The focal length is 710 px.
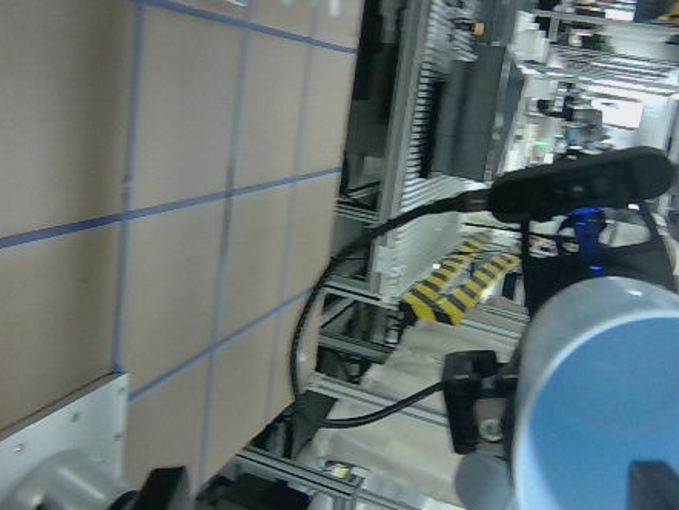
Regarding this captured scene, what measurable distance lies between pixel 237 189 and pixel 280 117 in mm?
98

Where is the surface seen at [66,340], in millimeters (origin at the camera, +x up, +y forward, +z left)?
(-72, 615, 232)

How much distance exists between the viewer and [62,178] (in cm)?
55.9

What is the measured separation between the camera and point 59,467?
0.63 meters

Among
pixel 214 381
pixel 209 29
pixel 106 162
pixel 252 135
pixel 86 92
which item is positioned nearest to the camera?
pixel 86 92

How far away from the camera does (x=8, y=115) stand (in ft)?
1.66

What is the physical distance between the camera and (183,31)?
24.37 inches

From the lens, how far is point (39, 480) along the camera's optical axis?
62.3 cm

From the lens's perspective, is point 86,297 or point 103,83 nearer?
point 103,83

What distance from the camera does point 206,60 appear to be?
2.145 ft

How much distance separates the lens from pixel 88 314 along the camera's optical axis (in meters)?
0.63

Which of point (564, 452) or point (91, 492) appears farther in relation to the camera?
point (91, 492)

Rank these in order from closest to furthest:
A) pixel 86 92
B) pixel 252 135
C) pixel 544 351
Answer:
pixel 544 351
pixel 86 92
pixel 252 135

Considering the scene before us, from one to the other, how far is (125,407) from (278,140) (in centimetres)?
32.1

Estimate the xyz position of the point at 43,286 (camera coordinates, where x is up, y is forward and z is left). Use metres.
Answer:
(-0.025, 0.578, 0.238)

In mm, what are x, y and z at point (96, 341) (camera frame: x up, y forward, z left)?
(-77, 644, 217)

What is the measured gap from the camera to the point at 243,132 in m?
0.73

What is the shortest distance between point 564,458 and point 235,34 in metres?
0.53

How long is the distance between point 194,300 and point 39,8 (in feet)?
1.09

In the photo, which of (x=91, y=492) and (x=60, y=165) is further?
(x=91, y=492)

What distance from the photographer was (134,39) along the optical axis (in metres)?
0.58

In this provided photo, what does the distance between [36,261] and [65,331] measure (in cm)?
7.7

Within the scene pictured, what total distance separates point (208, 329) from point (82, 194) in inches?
9.72
